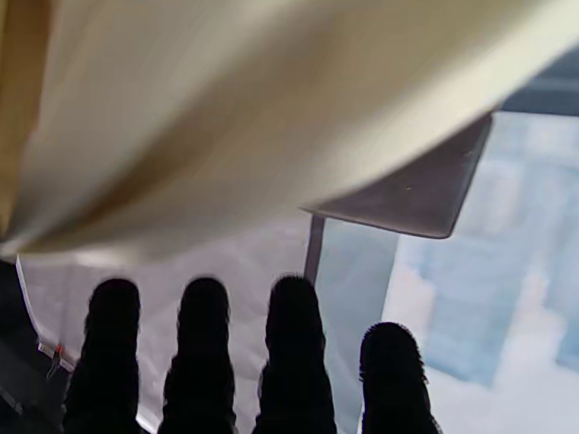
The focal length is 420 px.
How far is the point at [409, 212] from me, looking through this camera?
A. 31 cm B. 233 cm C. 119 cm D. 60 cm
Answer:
D.
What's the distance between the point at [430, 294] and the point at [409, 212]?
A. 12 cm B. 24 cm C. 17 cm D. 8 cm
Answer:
A.
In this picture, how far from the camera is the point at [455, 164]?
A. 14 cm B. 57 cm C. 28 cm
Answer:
B.
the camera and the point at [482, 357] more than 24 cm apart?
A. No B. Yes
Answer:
B.
